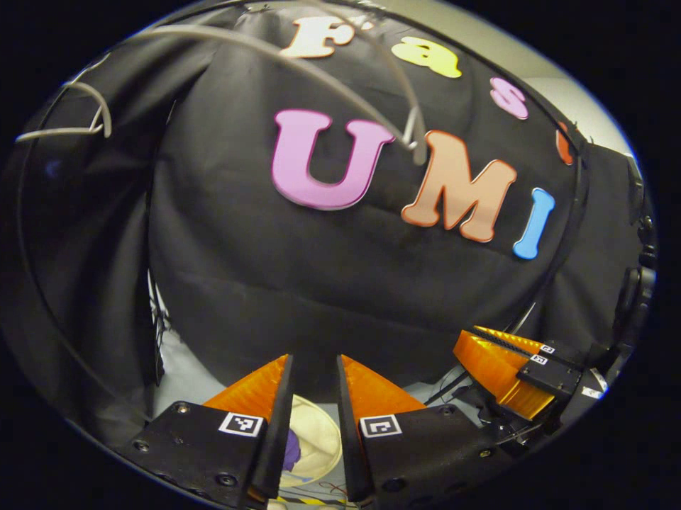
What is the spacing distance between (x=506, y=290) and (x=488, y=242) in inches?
9.80

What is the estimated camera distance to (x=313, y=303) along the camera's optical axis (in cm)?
63.9

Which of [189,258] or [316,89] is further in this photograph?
[189,258]

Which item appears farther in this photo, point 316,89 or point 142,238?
point 142,238

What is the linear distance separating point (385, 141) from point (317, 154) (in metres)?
0.169

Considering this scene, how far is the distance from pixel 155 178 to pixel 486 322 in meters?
1.242

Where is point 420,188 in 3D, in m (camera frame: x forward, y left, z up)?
(0.509, -0.197, 0.183)

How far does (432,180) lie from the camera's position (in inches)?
19.52

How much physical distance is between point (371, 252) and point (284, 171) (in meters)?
0.324

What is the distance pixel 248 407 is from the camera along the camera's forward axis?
0.074m

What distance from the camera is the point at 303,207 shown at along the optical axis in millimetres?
552

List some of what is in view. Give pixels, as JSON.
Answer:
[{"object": "cream laundry hamper", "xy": [320, 439]}]

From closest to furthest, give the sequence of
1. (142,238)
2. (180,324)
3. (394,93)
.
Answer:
(394,93), (142,238), (180,324)

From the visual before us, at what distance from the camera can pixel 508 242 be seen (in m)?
0.570

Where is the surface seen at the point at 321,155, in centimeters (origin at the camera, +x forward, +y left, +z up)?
(50.1, 4.1, 27.5)

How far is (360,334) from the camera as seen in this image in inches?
27.30

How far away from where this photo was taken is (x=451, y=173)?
484 mm

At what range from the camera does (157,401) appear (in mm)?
485
